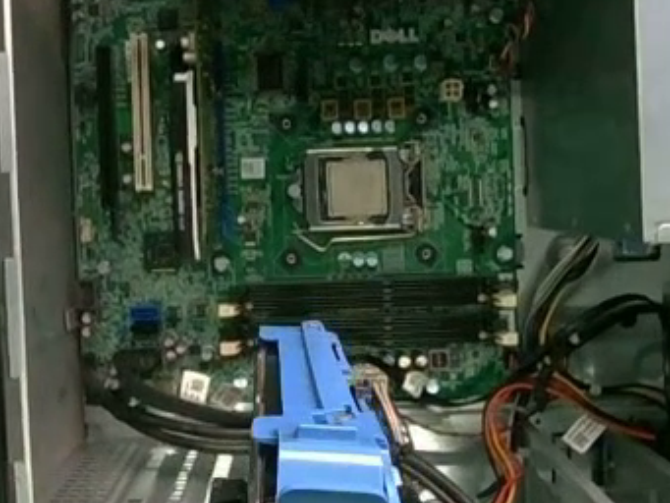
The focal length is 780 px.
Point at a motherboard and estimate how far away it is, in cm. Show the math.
Location: (293, 160)
Opposite edges: (76, 189), (512, 182)
Apparent size = sqrt((512 - 76)**2 + (189 - 182)**2) = 436 px
Physical size ~ 24.2 cm
Distance = focal length * physical size / apparent size = 780 * 24.2 / 436 = 43.3 cm
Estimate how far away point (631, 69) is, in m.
0.290
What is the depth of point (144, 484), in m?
0.365
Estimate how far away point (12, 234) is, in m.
0.285
